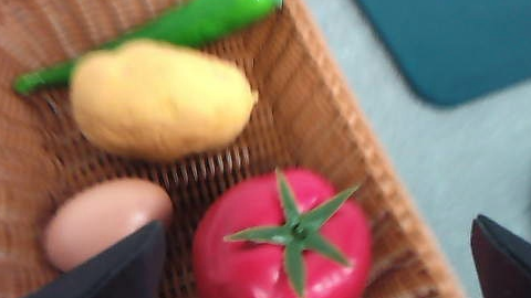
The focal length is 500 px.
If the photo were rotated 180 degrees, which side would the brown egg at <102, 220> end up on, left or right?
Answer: right
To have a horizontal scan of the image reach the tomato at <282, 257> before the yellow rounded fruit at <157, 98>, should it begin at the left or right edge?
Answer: right
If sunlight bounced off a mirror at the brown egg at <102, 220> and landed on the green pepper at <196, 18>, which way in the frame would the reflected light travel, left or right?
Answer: right
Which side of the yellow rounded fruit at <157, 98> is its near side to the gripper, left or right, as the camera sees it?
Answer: right
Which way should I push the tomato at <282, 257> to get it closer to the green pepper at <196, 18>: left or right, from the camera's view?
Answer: left
